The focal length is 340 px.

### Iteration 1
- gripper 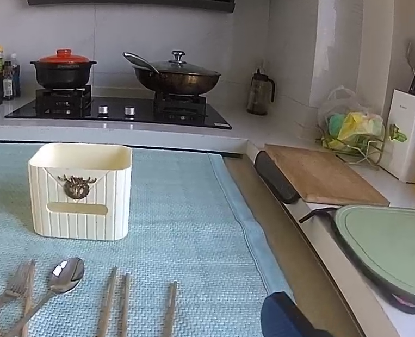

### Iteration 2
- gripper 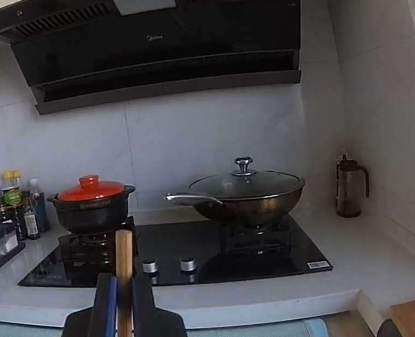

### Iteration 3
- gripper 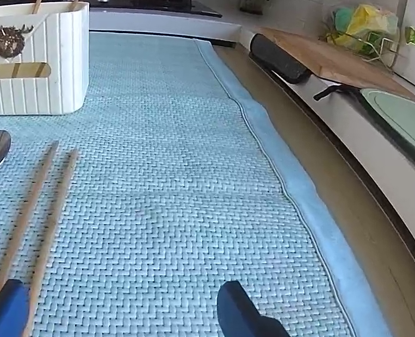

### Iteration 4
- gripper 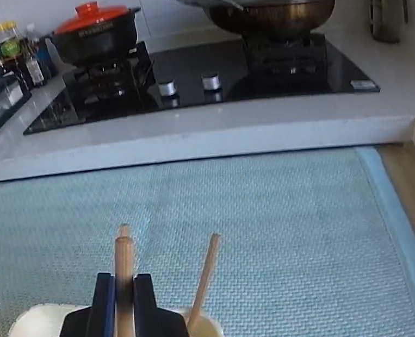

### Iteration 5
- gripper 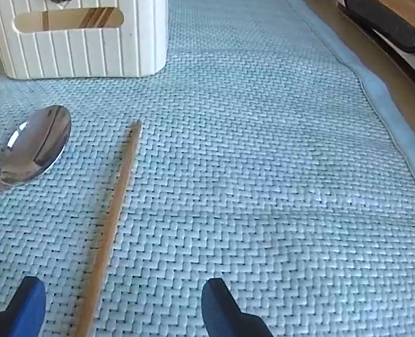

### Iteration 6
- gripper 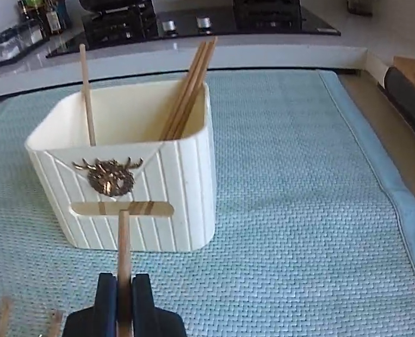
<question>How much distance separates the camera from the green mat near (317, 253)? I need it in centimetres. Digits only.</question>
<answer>30.5</answer>
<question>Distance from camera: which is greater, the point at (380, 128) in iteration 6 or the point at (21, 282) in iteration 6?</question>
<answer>point at (380, 128) in iteration 6</answer>
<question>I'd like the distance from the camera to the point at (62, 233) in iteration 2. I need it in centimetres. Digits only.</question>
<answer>105.8</answer>
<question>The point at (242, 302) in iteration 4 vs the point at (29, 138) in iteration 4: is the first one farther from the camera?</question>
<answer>No</answer>
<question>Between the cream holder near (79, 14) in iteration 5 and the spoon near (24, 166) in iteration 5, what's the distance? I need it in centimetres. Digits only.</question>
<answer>13.7</answer>
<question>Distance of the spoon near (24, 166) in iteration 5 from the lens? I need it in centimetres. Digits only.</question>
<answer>17.7</answer>
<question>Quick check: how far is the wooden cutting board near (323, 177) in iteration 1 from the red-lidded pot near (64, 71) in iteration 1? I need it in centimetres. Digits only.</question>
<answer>89.1</answer>
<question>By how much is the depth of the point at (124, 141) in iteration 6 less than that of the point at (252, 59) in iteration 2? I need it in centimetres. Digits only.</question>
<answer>62.5</answer>
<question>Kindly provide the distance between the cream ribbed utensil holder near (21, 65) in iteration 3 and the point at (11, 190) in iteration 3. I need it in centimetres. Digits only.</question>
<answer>16.0</answer>
